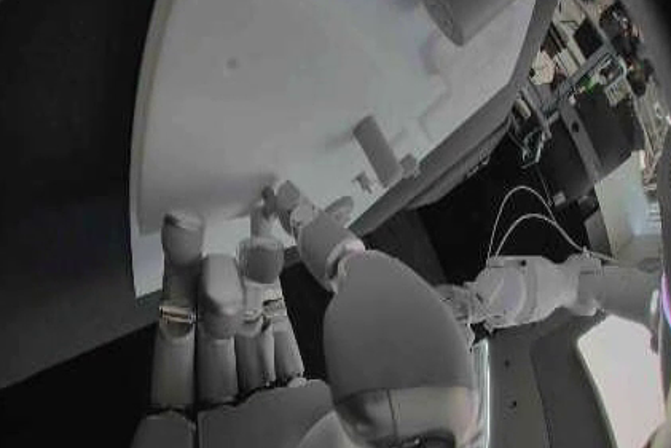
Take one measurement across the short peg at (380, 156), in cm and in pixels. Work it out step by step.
Physical size: about 4.0 cm
Edge pixels: (360, 120), (395, 182)
Apparent size = sqrt((395 - 360)^2 + (182 - 120)^2) = 71 px
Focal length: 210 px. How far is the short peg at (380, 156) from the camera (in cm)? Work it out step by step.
Depth = focal length * physical size / apparent size = 210 * 4.0 / 71 = 11.8 cm
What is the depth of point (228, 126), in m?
0.079
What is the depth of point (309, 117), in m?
0.103
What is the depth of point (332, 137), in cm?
13.0
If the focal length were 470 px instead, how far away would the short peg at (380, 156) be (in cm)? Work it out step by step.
Depth = focal length * physical size / apparent size = 470 * 4.0 / 71 = 26.5 cm
